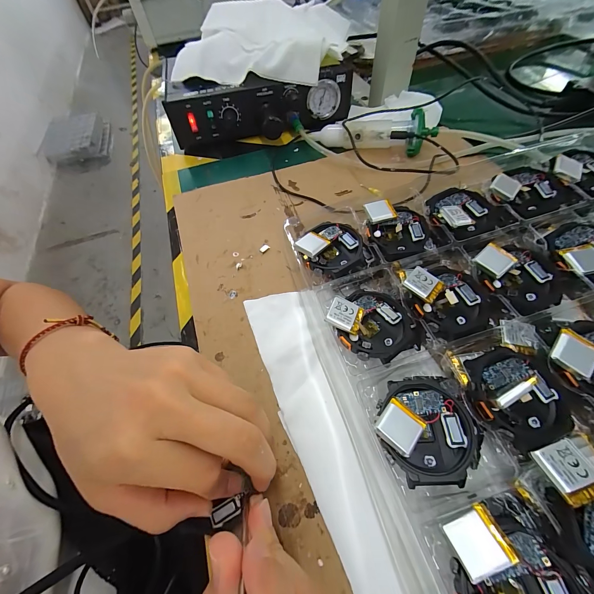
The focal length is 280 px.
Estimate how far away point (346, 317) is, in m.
0.188
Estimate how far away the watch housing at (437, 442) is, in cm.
15.7
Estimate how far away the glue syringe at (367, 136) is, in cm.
34.3
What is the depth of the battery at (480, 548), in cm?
12.5
